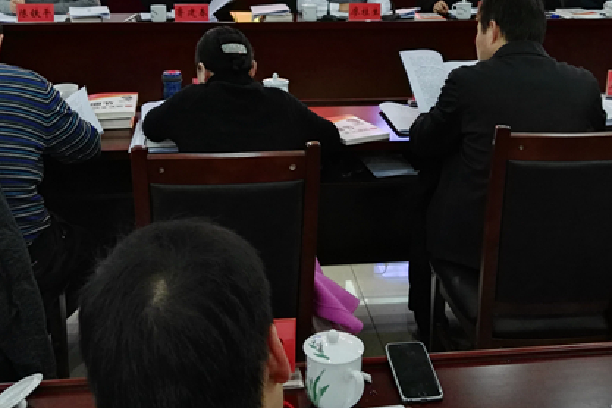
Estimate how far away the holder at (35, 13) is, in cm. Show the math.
Opposite edges: (16, 13), (54, 13)
Real size ~ 22.0 cm
Size in the image = 54 - 16 = 38 px
Focal length ~ 830 px
Depth = focal length * real size / size in the image = 830 * 22.0 / 38 = 480.5 cm
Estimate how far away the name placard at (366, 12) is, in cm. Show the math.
Opposite edges: (348, 12), (381, 11)
Real size ~ 19.0 cm
Size in the image = sqrt((381 - 348)**2 + (12 - 11)**2) = 33 px
Depth = focal length * real size / size in the image = 830 * 19.0 / 33 = 477.9 cm
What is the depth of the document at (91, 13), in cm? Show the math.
Opposite edges: (67, 13), (110, 12)
Real size ~ 24.1 cm
Size in the image = sqrt((110 - 67)**2 + (13 - 12)**2) = 43 px
Depth = focal length * real size / size in the image = 830 * 24.1 / 43 = 465.2 cm
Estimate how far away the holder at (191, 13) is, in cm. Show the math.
Opposite edges: (173, 13), (209, 13)
Real size ~ 19.9 cm
Size in the image = 209 - 173 = 36 px
Depth = focal length * real size / size in the image = 830 * 19.9 / 36 = 458.8 cm
